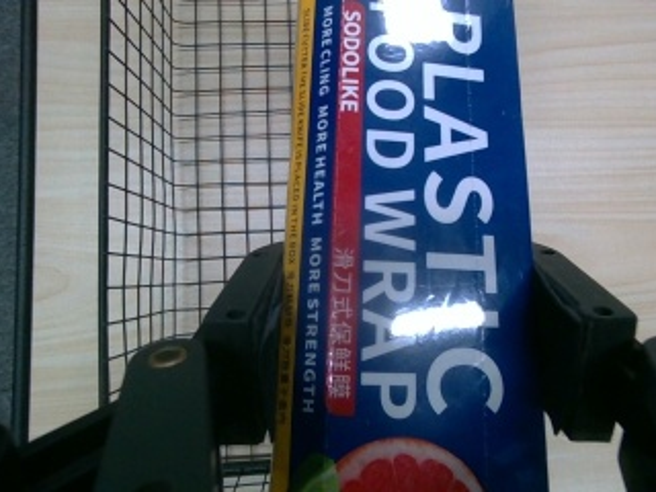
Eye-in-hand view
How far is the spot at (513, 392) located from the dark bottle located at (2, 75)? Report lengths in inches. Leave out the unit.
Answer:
Not visible.
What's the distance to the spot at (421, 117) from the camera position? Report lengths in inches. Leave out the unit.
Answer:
3.6
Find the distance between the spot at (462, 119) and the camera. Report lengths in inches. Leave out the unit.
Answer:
3.6
